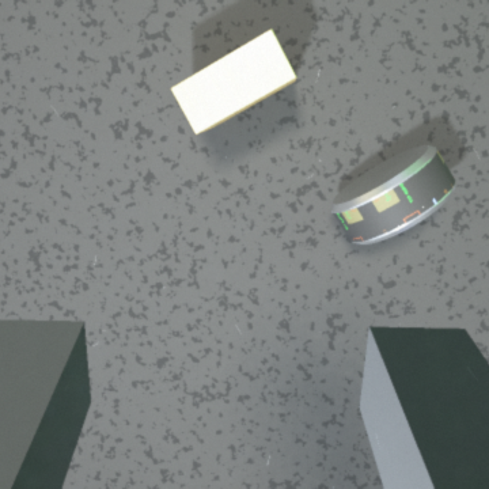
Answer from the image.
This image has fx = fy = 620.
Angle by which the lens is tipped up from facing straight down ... 14°
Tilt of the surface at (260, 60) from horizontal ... 0°
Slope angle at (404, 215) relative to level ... 3°
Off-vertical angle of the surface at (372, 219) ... 60°
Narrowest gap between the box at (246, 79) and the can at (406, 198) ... 89 mm
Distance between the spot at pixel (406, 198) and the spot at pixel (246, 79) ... 131 mm
